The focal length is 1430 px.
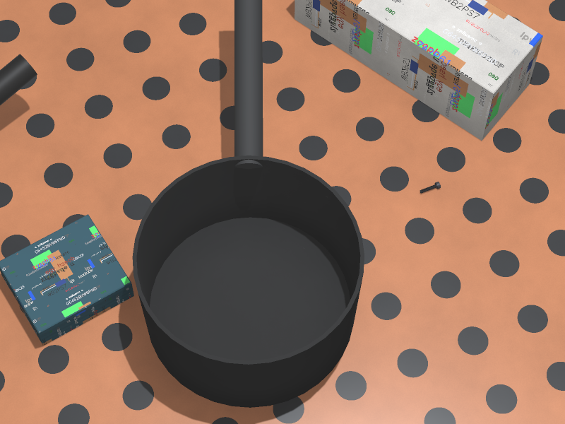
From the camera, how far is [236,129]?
3.617ft

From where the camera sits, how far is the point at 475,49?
3.810ft

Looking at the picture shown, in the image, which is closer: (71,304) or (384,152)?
(71,304)

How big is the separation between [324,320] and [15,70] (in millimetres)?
318

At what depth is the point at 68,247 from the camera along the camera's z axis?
1129mm

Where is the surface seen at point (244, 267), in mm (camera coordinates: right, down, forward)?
(-30, 44, 1147)

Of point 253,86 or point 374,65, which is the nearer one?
point 253,86

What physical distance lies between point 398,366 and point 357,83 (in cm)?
26.1

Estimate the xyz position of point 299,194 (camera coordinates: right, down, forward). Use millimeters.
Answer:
(13, -13, 1117)

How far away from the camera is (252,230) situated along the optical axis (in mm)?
1163

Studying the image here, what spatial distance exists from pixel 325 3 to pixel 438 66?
116 millimetres

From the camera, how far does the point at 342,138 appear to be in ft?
3.964

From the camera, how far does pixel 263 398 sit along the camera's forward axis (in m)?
1.079

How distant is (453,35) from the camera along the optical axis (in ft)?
3.829

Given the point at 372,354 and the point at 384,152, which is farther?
the point at 384,152

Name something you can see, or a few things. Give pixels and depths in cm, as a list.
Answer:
- pot [248,261]: 114.9 cm

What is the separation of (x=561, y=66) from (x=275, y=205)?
0.960ft

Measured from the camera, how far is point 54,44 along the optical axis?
1.251 meters
